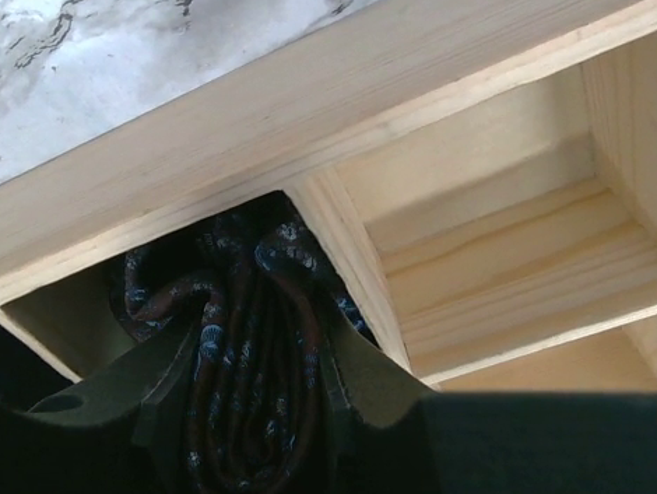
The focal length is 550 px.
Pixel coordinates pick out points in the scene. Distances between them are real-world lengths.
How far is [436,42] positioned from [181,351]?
0.076m

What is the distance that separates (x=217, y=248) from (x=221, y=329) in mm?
22

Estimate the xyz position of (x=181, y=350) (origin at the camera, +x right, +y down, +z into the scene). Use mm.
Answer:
(-26, 18, 96)

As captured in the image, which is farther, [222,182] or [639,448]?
[222,182]

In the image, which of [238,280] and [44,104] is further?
[44,104]

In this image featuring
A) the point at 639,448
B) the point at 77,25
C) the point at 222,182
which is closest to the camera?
the point at 639,448

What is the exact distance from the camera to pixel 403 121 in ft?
0.333

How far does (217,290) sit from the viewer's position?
118 millimetres

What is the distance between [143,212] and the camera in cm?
11.3

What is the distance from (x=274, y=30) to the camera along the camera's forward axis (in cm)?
13.7

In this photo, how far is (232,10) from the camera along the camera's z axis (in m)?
0.133

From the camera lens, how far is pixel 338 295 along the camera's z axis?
0.422ft

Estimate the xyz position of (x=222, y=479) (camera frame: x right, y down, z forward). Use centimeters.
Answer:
(-2.0, 4.3, 10.1)

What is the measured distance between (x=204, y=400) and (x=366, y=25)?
0.092 meters

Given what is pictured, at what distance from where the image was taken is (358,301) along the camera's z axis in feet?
0.427

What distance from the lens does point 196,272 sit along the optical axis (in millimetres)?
123

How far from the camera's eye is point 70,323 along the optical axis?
13.7 cm

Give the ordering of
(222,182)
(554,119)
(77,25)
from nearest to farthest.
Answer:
(222,182)
(77,25)
(554,119)

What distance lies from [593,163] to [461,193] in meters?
0.041

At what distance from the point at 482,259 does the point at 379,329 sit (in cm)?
5.9

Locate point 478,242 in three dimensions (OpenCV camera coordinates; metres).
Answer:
(0.049, -0.001, 0.182)

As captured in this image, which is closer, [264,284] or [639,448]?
[639,448]

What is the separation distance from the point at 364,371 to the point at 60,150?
11.5 centimetres
